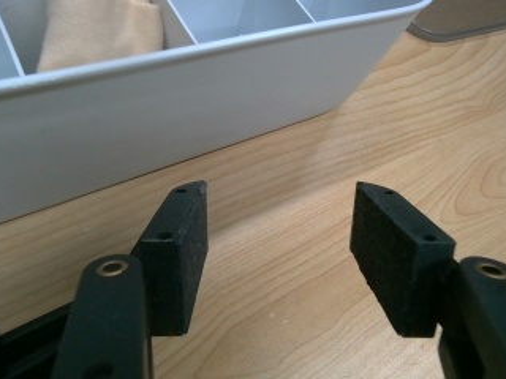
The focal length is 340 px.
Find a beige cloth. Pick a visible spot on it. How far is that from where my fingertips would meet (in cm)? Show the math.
Where the fingertips would meet: pixel (277, 212), depth ≈ 11.4 cm
Beige cloth: pixel (100, 29), depth ≈ 13.3 cm
Ahead = object depth - fingertip depth = 13.3 - 11.4 = 1.9 cm
Right of the fingertips ≈ -6.8 cm
Down from the fingertips ≈ -7.0 cm
Straight-line distance = √(ahead² + right² + down²) = √(1.9² + (-6.8)² + (-7.0)²) = 9.9 cm
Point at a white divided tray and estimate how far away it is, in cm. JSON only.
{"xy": [30, 138], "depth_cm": 9.9}
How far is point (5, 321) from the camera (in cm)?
12.4
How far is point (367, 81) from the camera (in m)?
0.24
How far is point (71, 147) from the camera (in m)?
0.11
